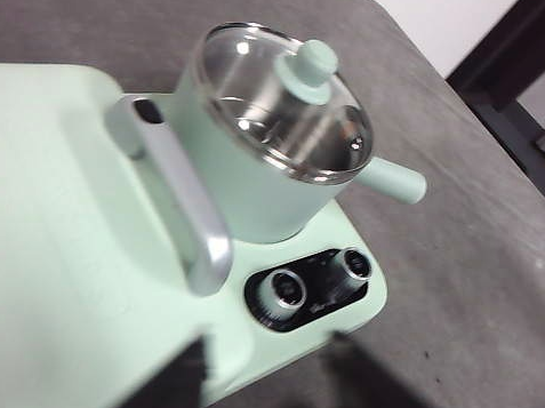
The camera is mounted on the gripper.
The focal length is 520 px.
How long is the lid near x=275, y=90 physically? Reply in plain English.
Roughly 152 millimeters at its longest.
